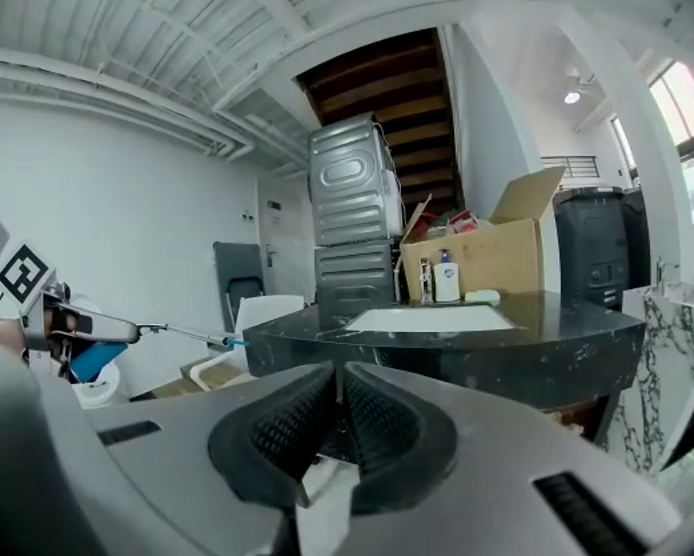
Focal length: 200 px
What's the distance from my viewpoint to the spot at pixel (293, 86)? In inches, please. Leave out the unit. 53.2
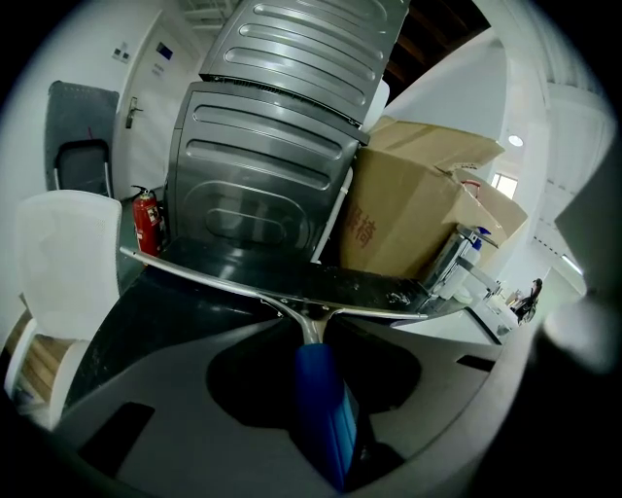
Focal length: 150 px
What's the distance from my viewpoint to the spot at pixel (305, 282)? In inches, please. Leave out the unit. 6.8
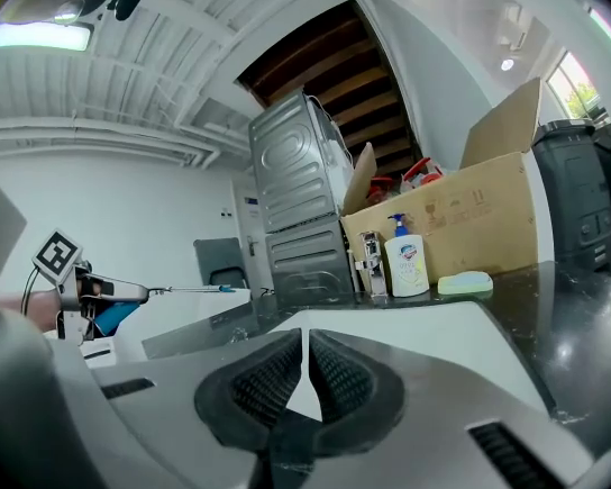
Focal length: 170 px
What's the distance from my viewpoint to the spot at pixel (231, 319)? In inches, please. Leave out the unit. 18.8
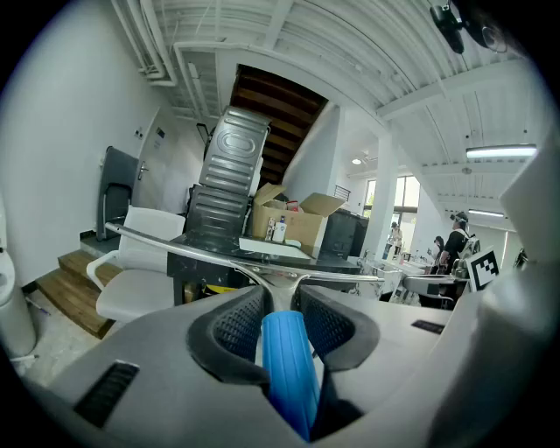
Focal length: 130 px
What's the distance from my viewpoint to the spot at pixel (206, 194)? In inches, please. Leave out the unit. 43.4
